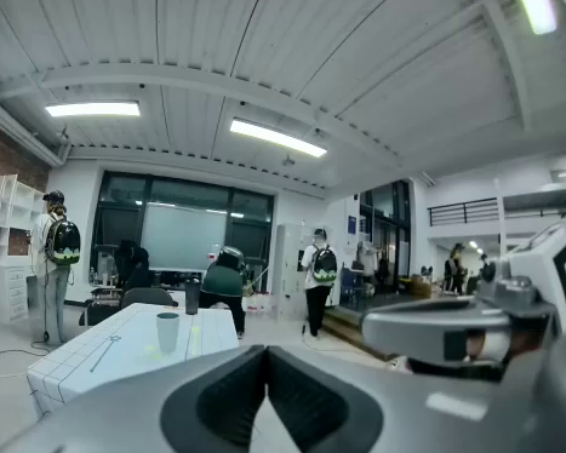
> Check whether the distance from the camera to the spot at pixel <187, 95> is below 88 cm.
no
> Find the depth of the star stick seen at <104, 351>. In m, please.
0.312 m
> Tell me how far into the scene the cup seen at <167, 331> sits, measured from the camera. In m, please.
0.432 m
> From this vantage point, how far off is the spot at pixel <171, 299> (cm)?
130.9 cm
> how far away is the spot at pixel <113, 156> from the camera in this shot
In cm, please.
239.1 cm
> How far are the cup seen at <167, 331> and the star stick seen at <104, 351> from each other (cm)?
21.8 cm
